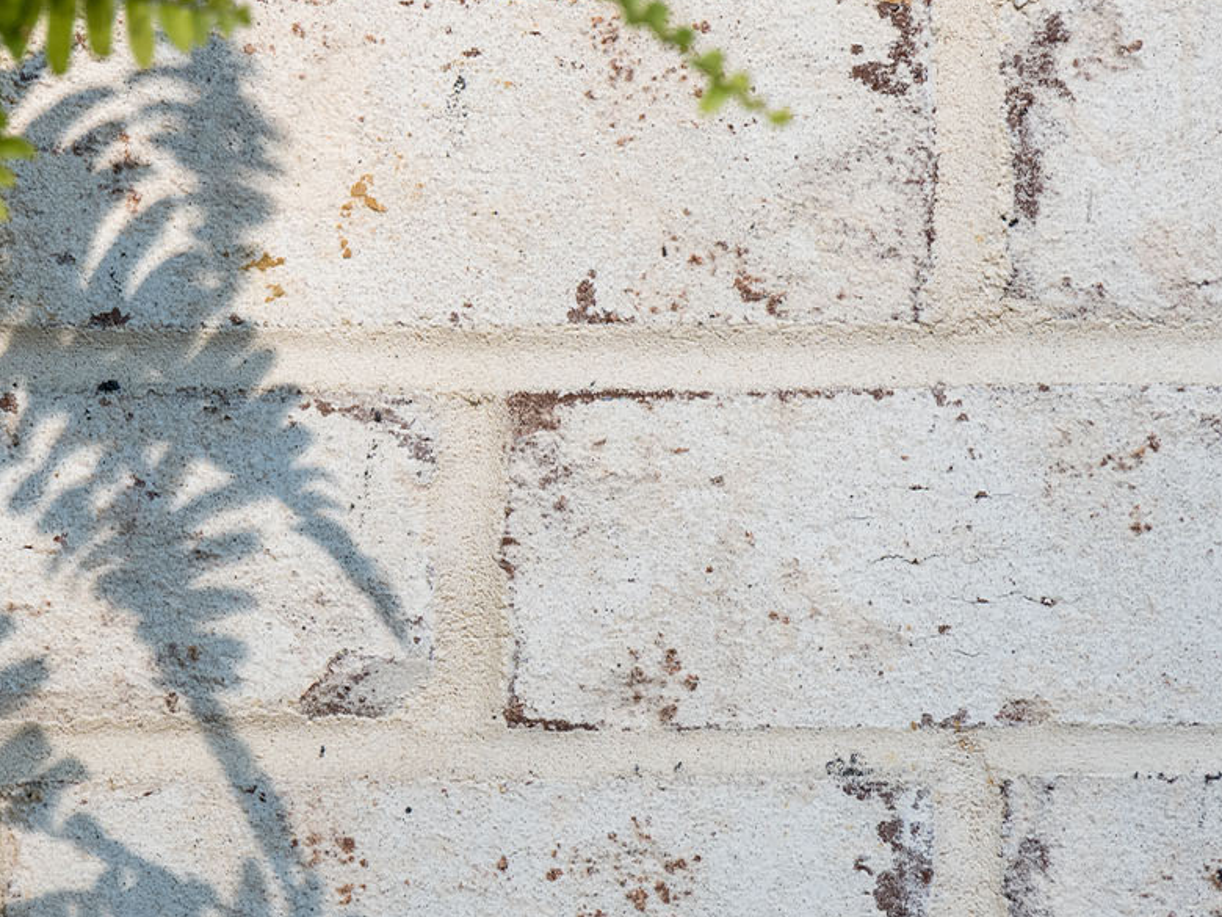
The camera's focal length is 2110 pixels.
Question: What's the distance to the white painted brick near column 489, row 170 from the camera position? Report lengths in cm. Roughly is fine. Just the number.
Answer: 45

